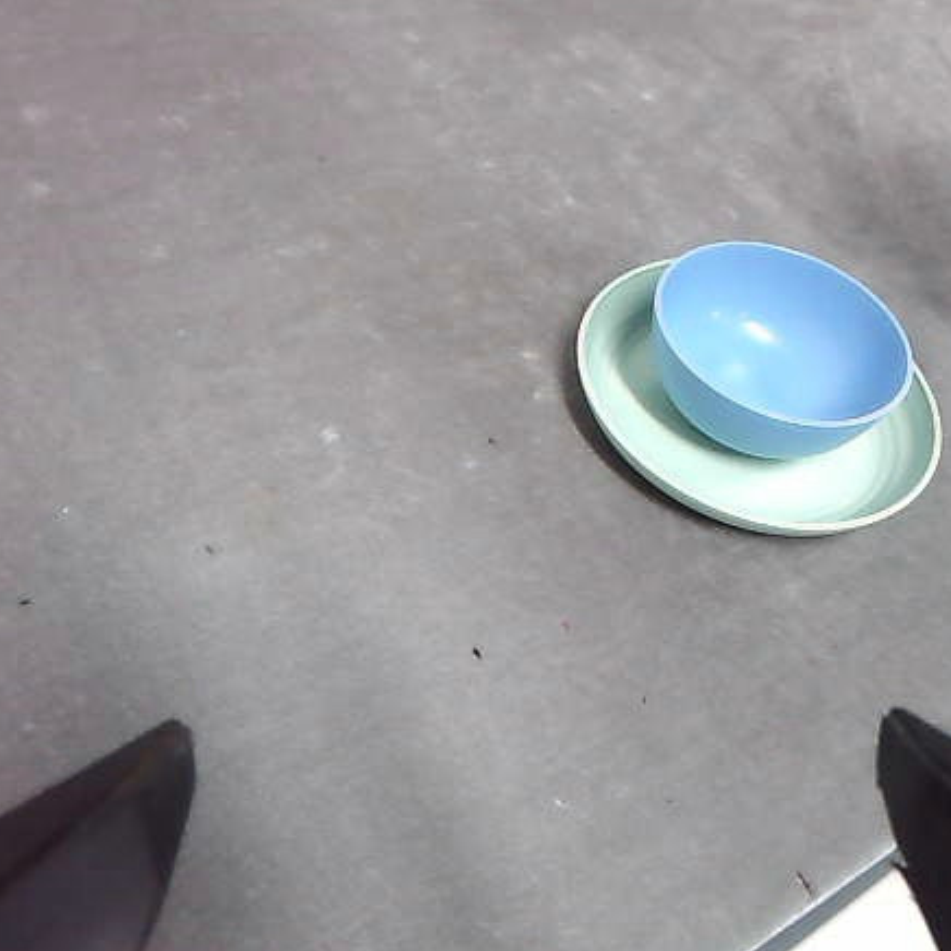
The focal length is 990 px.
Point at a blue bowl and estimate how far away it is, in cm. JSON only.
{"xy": [781, 356], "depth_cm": 54.9}
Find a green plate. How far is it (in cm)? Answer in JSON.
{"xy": [851, 487], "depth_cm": 51.5}
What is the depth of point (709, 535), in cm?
48.3
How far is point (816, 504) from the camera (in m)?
0.504
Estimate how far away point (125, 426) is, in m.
0.456
